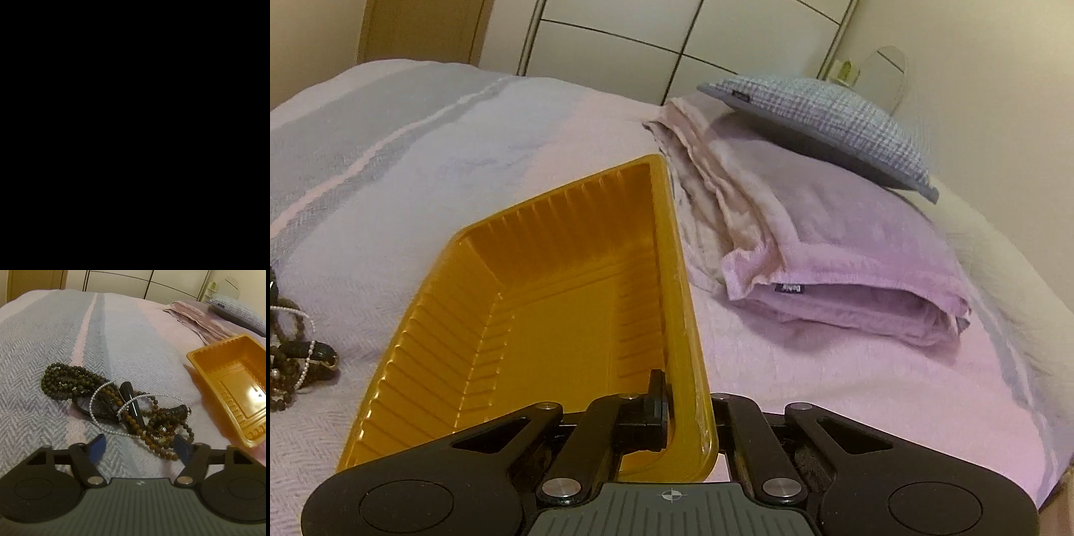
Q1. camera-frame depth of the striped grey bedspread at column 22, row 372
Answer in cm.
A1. 19.7 cm

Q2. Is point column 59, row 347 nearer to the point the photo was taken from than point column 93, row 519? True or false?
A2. false

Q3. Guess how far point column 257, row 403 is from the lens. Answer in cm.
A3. 25.9 cm

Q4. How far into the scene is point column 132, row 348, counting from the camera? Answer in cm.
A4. 37.2 cm

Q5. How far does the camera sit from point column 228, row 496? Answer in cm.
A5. 4.3 cm

